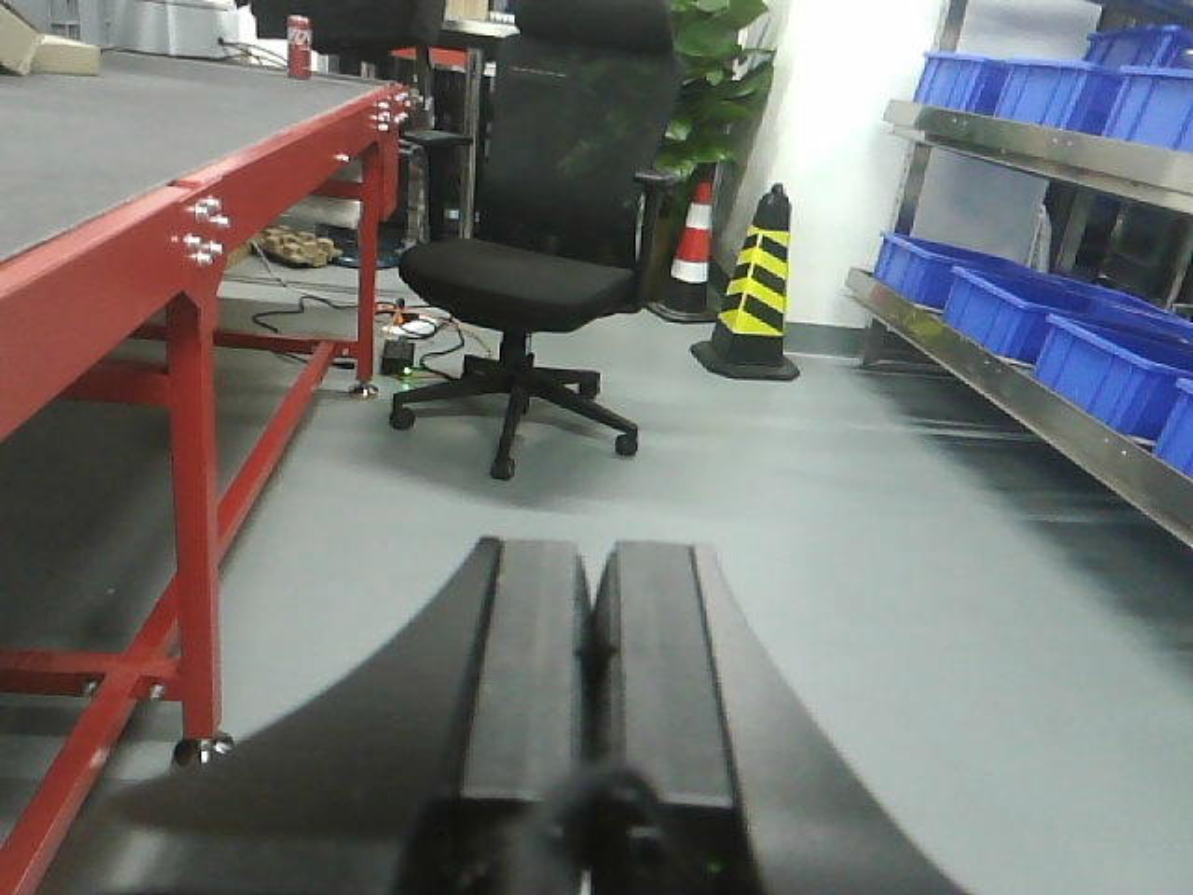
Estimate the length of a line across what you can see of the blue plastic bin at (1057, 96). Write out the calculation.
Actual size: about 14.0 cm
Opposite edges: (1052, 125), (1064, 63)
Size in the image = sqrt((1064 - 1052)^2 + (125 - 63)^2) = 63 px
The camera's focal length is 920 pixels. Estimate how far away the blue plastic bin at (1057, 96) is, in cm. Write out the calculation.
Distance from the camera = focal length * actual size / size in the image = 920 * 14.0 / 63 = 204.4 cm
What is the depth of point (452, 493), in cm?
200.9
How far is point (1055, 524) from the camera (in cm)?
224.3
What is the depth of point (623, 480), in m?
2.171
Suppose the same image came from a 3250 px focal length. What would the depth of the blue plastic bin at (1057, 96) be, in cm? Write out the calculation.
Distance from the camera = focal length * actual size / size in the image = 3250 * 14.0 / 63 = 722.2 cm
